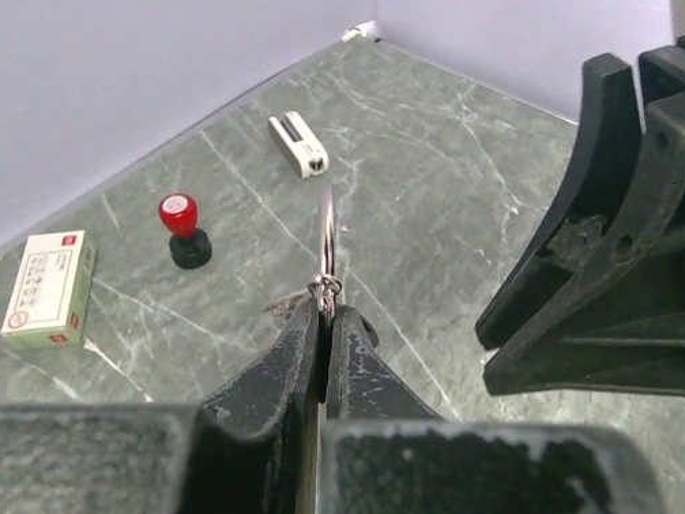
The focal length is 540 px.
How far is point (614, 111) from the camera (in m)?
0.18
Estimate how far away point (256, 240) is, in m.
0.57
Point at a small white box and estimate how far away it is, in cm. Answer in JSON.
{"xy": [45, 316], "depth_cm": 46.6}
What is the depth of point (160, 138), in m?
0.69
